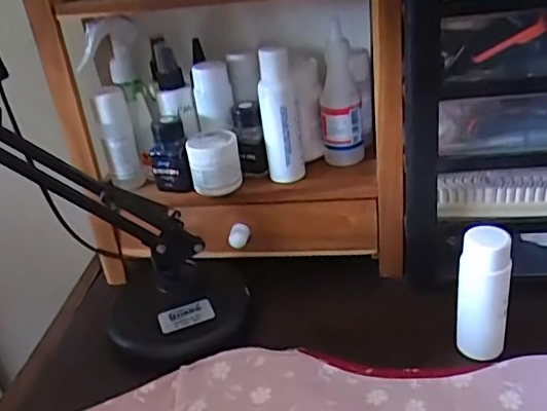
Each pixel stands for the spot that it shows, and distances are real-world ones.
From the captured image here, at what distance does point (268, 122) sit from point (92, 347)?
0.275 metres

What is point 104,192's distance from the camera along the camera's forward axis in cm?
51.2

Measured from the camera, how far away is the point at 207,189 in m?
0.570

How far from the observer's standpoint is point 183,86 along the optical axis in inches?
23.43

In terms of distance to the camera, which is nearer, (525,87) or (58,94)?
(525,87)

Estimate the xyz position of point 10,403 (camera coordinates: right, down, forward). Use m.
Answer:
(-0.231, 0.174, 0.506)

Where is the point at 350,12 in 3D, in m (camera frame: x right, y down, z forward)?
(0.066, -0.166, 0.497)

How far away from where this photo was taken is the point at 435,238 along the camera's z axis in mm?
549

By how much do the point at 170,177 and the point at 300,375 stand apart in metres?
0.228

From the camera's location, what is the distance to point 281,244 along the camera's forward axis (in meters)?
0.597

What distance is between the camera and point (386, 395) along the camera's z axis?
466mm

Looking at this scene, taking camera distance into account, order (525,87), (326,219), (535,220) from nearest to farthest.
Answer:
(525,87) → (535,220) → (326,219)

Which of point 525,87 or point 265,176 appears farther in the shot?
point 265,176

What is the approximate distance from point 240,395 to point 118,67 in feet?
1.124

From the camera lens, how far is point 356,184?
0.562m

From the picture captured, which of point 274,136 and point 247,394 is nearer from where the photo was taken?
point 247,394

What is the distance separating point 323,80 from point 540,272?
28.6 centimetres

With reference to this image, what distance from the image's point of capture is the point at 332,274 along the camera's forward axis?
60.4cm

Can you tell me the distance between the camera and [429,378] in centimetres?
47.3

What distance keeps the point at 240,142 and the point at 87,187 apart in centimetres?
15.5

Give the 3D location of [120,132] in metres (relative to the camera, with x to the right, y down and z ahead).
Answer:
(-0.153, -0.073, 0.575)

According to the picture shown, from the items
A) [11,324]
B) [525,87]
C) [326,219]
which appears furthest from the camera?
[11,324]

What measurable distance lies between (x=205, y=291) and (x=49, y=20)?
28.6 centimetres
